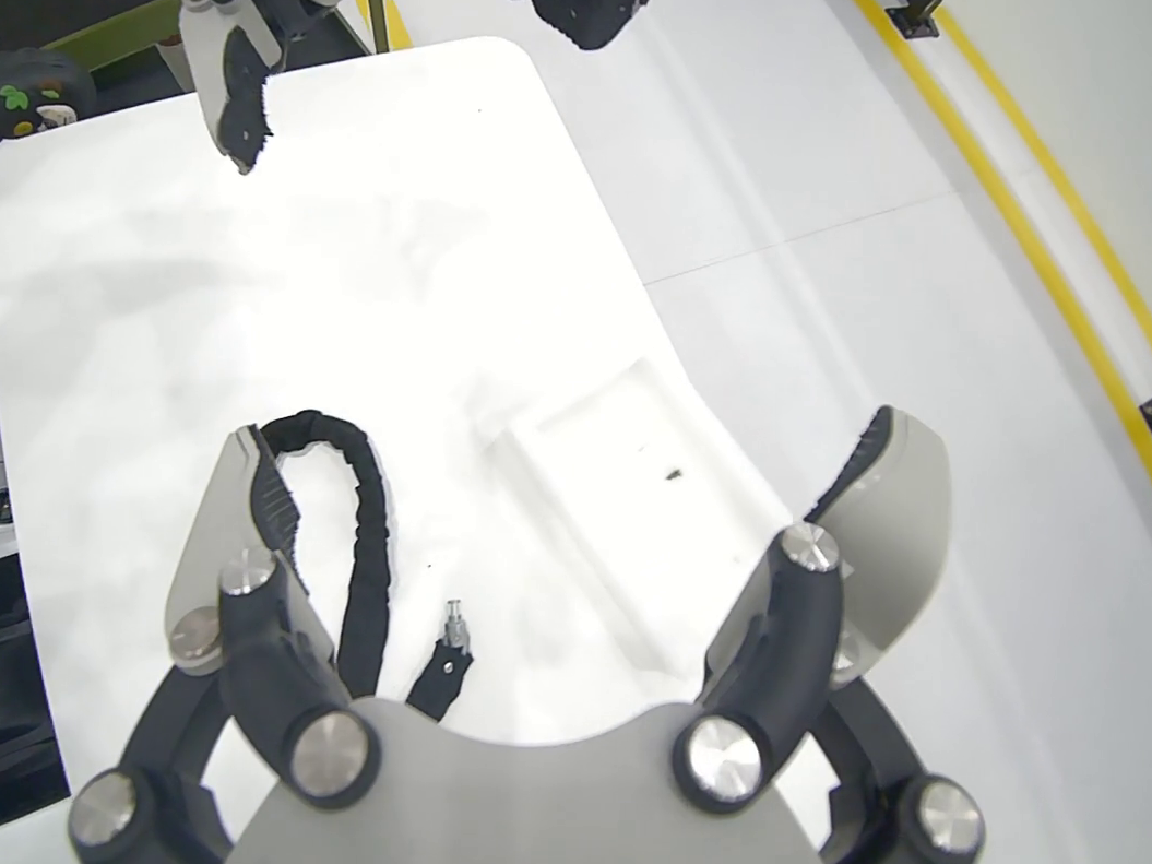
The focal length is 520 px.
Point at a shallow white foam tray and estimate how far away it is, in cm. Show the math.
Location: (665, 508)
Edge pixels: (585, 564), (745, 457)
Apparent size = sqrt((745 - 585)^2 + (564 - 457)^2) = 192 px
Real size: about 16.6 cm
Depth = focal length * real size / apparent size = 520 * 16.6 / 192 = 45.0 cm
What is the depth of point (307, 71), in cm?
56.5
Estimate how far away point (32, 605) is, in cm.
38.6
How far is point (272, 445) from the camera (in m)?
0.441
